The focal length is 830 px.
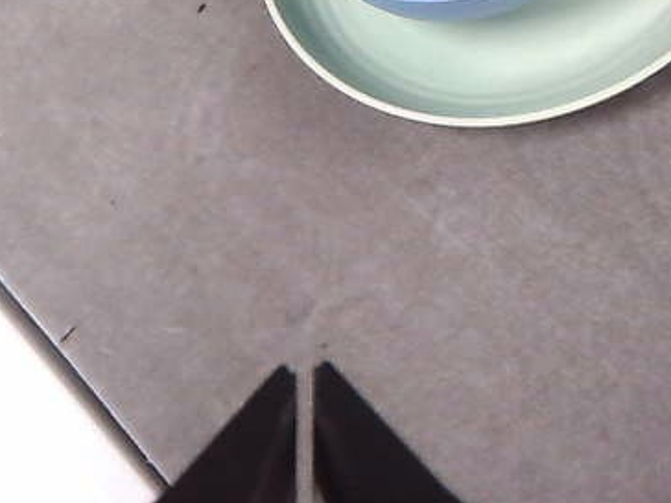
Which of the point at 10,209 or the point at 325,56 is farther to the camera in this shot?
the point at 10,209

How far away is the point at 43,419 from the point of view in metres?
0.35

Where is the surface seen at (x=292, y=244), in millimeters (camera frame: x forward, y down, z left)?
(336, -3, 18)

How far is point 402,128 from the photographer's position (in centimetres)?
33.6

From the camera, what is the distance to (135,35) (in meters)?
0.38

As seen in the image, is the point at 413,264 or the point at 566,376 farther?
the point at 413,264

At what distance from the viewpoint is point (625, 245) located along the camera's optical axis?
0.986ft

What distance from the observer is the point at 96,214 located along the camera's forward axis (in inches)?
14.29

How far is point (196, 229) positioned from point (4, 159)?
0.11m

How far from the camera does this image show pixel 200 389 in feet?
1.09

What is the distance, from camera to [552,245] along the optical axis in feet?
1.01

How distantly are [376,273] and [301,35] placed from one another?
10.5 centimetres

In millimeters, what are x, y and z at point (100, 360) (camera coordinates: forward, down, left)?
(347, 45, 98)

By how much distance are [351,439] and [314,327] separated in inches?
8.96

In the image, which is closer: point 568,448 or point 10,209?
point 568,448

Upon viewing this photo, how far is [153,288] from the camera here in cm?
34.8

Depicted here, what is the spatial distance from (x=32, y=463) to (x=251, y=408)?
27.0 centimetres
